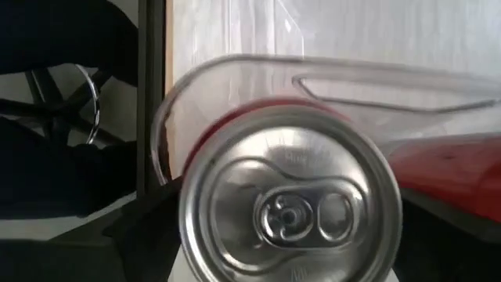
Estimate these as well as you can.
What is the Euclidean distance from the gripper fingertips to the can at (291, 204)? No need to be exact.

0.03 m from the fingertips.

